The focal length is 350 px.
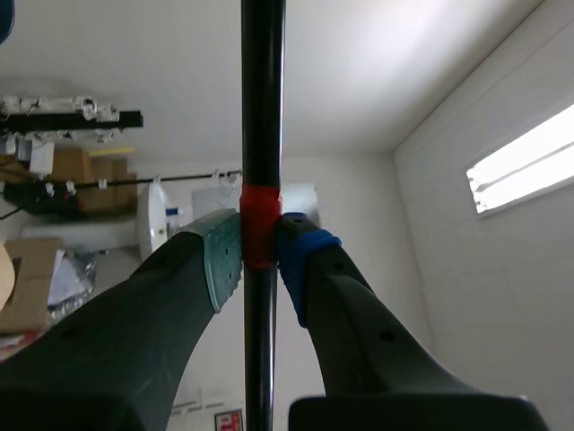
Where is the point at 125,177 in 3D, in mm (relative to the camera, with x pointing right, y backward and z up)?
(-1101, -2295, 238)

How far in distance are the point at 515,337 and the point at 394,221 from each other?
3.842ft

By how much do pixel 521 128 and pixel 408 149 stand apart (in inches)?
39.75

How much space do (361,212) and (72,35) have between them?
2089mm

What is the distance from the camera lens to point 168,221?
2451mm

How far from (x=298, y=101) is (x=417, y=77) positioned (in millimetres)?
671

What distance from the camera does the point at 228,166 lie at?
2.698 meters

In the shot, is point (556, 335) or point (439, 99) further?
point (439, 99)

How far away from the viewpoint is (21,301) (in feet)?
5.349

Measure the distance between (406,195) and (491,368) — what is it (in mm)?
1291

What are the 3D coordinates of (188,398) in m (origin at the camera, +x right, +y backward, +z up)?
(-0.676, -2.264, -1.202)

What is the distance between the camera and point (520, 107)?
1.640 meters

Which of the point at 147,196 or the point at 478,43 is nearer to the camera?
the point at 478,43

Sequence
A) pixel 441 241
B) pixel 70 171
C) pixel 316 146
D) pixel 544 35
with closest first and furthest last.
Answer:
1. pixel 544 35
2. pixel 70 171
3. pixel 441 241
4. pixel 316 146

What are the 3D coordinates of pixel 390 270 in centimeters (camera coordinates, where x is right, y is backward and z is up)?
(73.9, -264.8, -43.1)

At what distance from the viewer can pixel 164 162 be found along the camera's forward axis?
100.30 inches

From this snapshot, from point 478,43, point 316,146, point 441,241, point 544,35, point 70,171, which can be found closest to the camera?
point 544,35

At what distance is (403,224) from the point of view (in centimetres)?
275.6

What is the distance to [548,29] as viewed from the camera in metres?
1.480

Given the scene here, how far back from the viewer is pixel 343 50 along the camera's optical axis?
165.7 cm

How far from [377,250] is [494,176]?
1.055m

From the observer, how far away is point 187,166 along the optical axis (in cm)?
264.2

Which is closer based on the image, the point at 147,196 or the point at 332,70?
the point at 332,70
